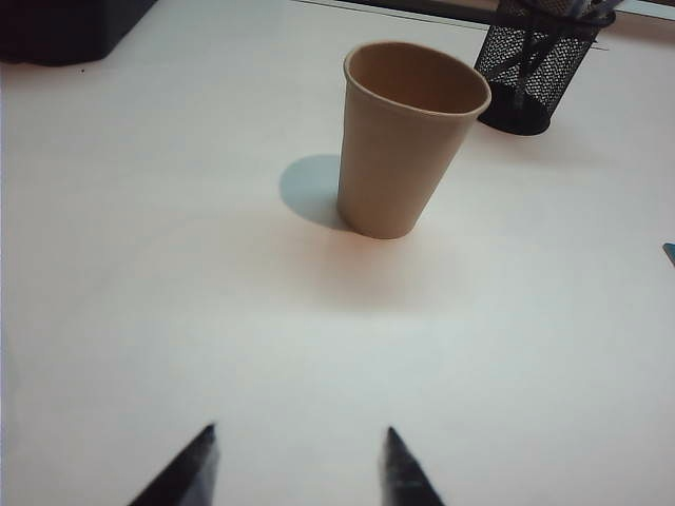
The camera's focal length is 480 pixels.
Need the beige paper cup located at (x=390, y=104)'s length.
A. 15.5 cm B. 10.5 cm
B

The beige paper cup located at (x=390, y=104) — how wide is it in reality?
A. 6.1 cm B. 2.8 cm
A

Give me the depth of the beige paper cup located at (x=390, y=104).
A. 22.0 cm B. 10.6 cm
A

